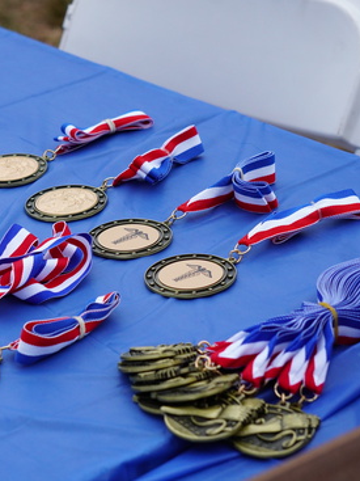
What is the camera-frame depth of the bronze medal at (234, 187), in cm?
118.5
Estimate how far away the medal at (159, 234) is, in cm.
118.5
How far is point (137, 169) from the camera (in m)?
1.241
